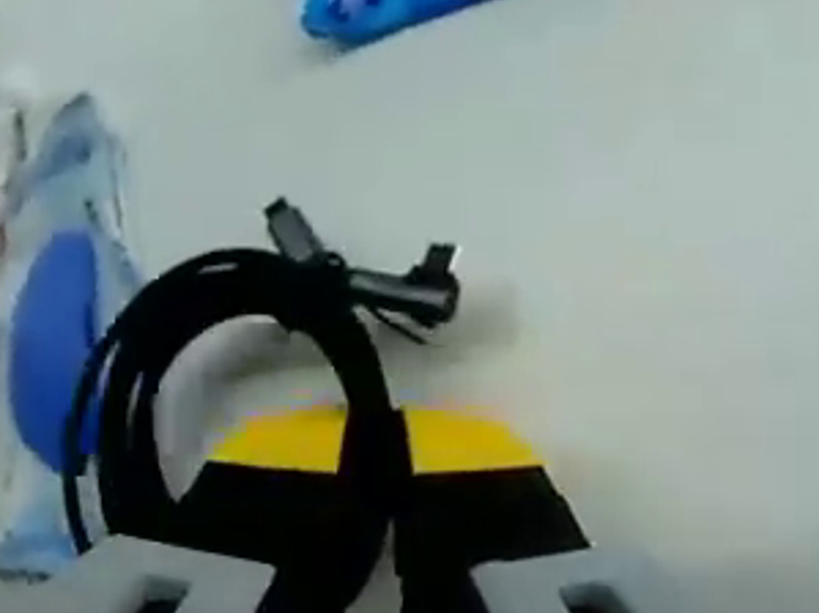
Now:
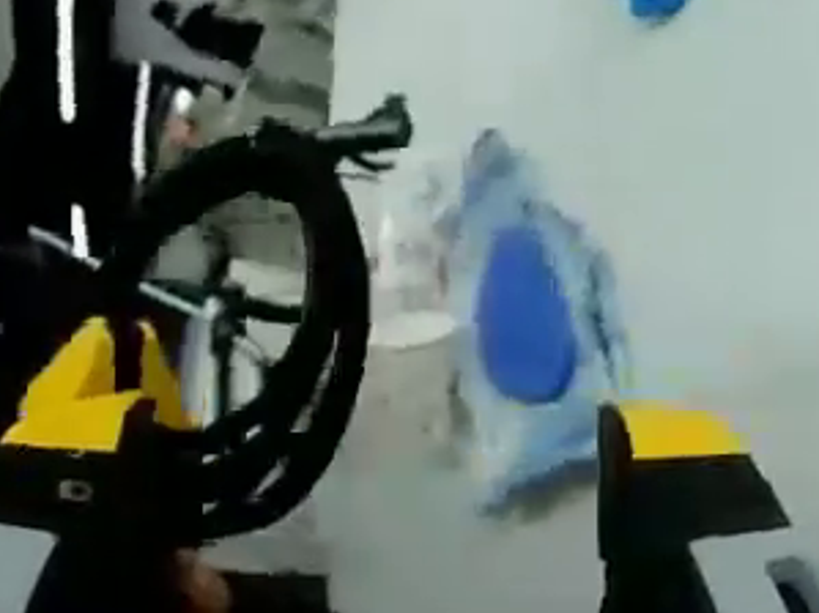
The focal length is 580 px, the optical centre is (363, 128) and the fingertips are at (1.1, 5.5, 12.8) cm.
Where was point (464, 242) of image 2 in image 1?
[23, 223]
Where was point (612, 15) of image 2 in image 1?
[279, 15]
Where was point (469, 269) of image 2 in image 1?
[21, 259]
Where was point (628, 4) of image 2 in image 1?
[303, 7]
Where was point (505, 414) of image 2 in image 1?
[20, 458]
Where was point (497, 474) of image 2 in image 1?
[8, 530]
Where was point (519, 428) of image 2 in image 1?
[29, 484]
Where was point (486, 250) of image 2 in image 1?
[41, 244]
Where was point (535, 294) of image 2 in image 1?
[69, 329]
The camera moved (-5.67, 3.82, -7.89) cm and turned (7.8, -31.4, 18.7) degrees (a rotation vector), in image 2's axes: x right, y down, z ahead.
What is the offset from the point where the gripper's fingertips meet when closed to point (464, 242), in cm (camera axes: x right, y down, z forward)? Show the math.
Same point in image 1: (23, 223)
Lens distortion: too large to triangulate
Depth by eye: about 37.3 cm
Right of the camera: about 6.7 cm
Down from the camera: about 7.5 cm
Offset = (right, down, depth) - fingertips = (6.7, 7.5, 37.3) - (1.1, 5.5, 12.8) = (5.6, 2.0, 24.5) cm
Is that point where the fingertips would close? no
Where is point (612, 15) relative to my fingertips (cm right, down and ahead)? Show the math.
Same point in image 1: (279, 15)
Lens distortion: too large to triangulate
Depth by eye: about 29.7 cm
Right of the camera: about 13.8 cm
Down from the camera: about -6.3 cm
Offset = (right, down, depth) - fingertips = (13.8, -6.3, 29.7) - (1.1, 5.5, 12.8) = (12.7, -11.8, 16.9) cm
Is that point where the fingertips would close? no
